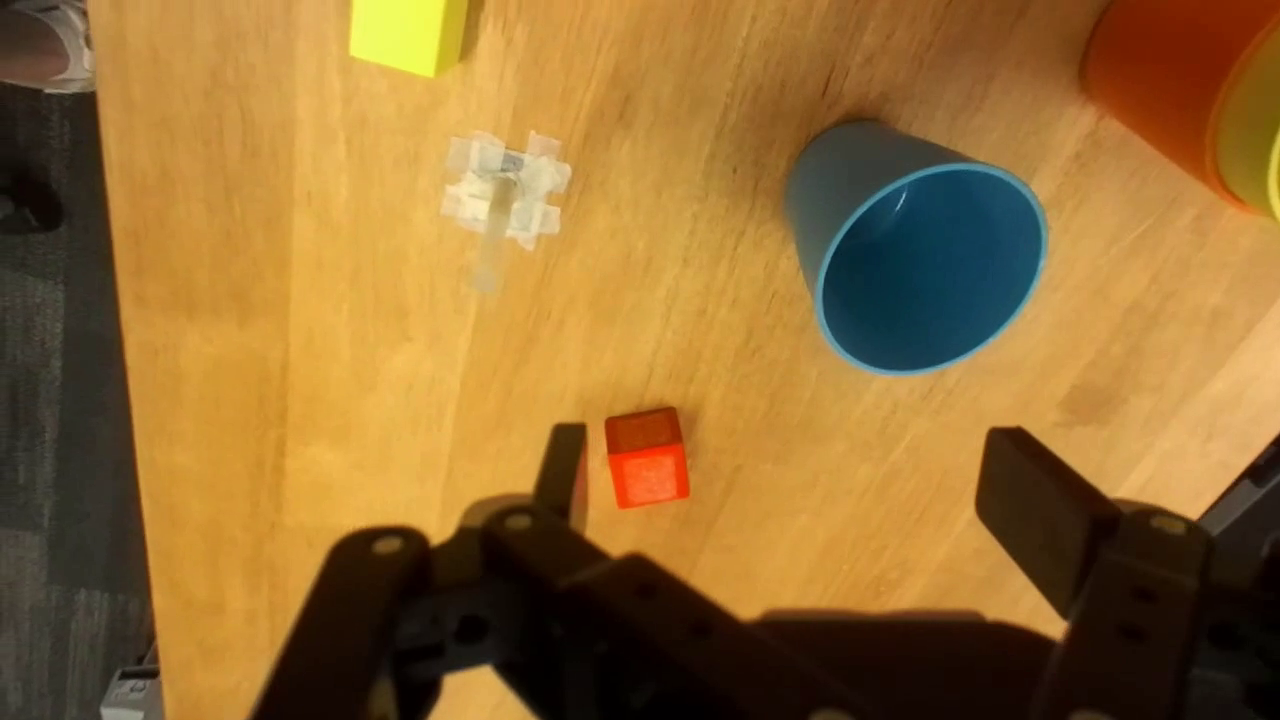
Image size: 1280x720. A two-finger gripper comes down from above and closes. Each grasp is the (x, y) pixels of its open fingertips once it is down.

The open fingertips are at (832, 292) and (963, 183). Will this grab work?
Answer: No

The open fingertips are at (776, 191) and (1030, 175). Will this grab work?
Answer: Yes

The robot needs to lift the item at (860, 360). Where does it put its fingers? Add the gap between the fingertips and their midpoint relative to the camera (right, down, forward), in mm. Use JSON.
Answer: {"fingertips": [[799, 321], [1004, 148]], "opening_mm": 90, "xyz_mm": [91, -45, 264]}

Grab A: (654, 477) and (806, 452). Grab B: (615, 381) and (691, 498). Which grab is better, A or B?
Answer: B

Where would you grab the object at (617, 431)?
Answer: [[588, 457], [701, 438]]

